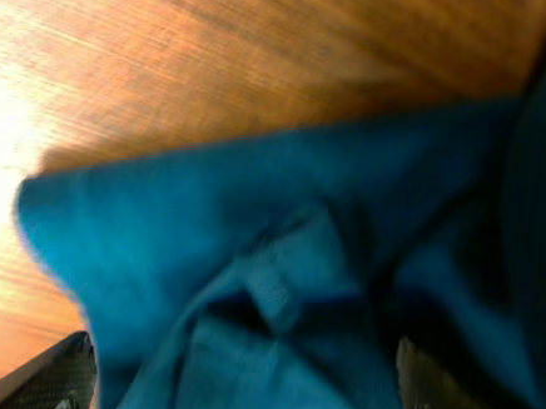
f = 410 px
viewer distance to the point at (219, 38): 11.0 cm.
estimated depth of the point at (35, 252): 13.2 cm.
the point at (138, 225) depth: 13.1 cm.
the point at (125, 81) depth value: 11.3 cm.
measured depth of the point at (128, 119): 11.9 cm.
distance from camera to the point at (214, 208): 13.1 cm.
